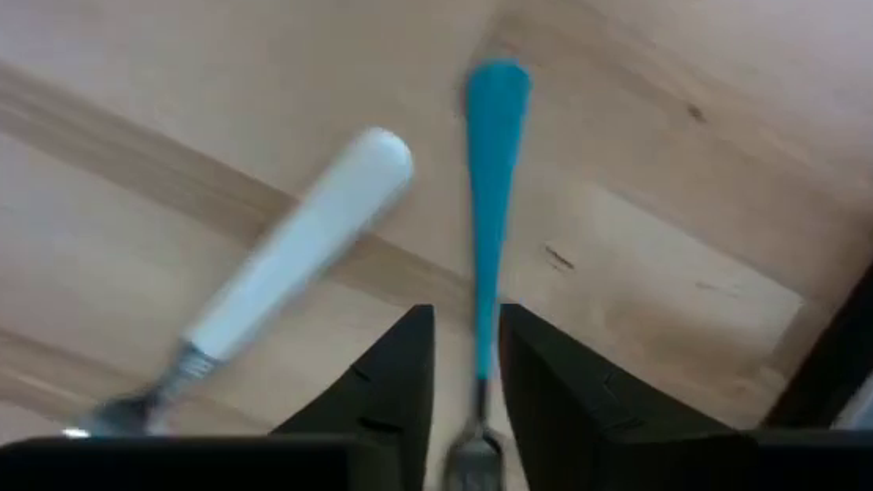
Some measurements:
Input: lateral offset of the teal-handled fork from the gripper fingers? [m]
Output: Right: 0.010 m.
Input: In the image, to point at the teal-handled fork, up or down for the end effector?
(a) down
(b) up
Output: b
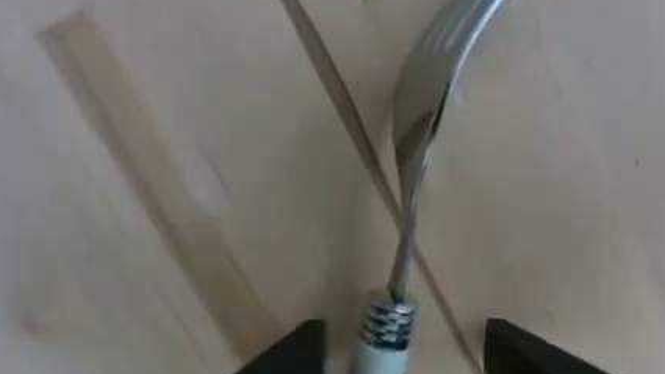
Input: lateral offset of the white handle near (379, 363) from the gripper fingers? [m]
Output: Left: 0.008 m.
